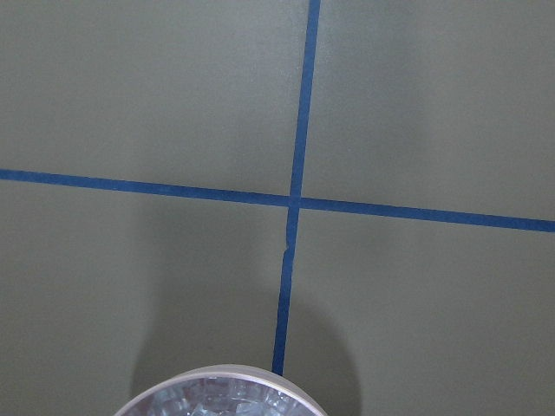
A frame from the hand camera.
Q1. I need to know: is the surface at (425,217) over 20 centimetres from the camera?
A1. yep

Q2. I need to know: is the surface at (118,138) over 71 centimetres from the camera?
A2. nope

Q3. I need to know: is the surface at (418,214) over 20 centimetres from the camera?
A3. yep

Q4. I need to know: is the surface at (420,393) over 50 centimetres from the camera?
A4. nope

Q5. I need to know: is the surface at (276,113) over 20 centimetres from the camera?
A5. yep

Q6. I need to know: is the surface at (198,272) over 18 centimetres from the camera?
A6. yep

